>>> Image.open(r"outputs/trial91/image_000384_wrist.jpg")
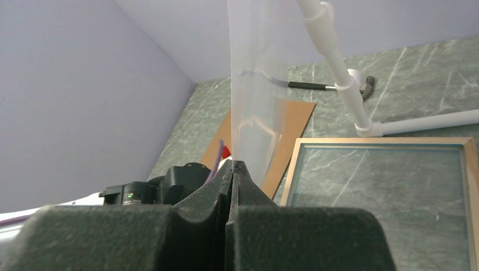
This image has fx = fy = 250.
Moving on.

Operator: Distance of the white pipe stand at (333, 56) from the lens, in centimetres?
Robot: approx. 37.0 cm
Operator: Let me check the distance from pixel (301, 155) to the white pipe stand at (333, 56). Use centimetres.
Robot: approx. 29.5 cm
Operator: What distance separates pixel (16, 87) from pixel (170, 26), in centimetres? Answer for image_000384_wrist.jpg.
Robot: approx. 47.6 cm
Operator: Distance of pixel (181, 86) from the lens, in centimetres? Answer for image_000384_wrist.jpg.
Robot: approx. 106.2 cm
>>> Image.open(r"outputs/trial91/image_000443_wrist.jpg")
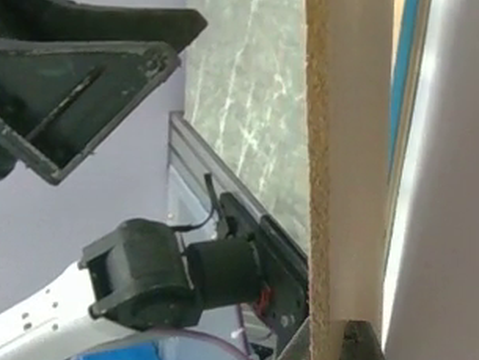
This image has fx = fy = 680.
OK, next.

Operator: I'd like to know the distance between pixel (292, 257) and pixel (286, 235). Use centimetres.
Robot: approx. 2.7 cm
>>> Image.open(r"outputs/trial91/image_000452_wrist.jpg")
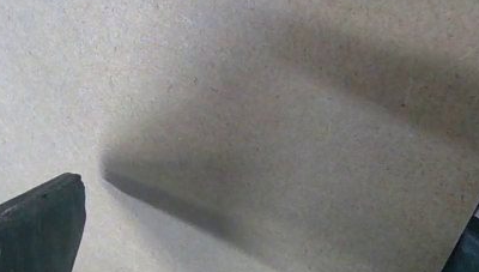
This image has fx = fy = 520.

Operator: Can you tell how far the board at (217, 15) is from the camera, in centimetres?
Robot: approx. 10.4 cm
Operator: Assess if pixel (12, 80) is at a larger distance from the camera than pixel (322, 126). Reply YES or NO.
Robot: YES
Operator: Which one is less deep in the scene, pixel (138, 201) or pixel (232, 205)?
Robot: pixel (232, 205)
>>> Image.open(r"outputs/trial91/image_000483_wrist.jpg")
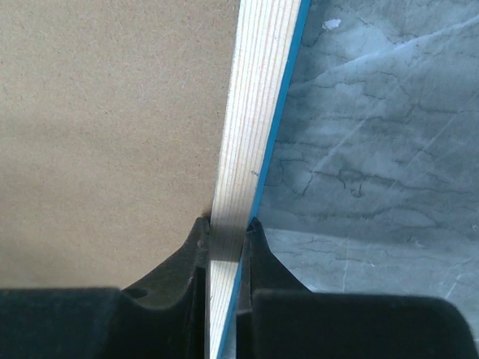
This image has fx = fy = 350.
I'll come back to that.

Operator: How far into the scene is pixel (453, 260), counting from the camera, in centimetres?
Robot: approx. 13.5 cm
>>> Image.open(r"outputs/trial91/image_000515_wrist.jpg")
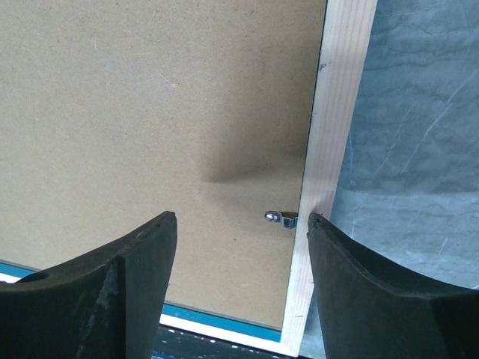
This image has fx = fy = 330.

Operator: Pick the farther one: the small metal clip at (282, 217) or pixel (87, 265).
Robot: the small metal clip at (282, 217)
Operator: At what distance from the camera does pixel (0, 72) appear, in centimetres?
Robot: approx. 17.0 cm
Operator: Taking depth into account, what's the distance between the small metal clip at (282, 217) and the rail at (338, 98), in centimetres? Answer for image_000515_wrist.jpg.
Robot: approx. 7.9 cm
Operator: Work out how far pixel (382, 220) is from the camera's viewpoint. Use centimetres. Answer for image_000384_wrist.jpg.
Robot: approx. 44.6 cm
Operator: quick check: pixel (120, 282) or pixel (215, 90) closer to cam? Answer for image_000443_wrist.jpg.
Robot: pixel (120, 282)
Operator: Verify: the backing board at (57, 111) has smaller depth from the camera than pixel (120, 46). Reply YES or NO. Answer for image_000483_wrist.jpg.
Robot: NO
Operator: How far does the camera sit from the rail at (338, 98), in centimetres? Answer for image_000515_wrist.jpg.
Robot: approx. 11.5 cm
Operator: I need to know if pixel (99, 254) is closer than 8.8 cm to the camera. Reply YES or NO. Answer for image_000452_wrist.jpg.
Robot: NO
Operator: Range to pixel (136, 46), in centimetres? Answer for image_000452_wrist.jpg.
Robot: approx. 12.2 cm
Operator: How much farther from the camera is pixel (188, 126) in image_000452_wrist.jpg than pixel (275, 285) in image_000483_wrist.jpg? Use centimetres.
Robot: 4.8 cm
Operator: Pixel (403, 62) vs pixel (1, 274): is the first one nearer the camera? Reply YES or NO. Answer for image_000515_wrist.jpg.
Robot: YES
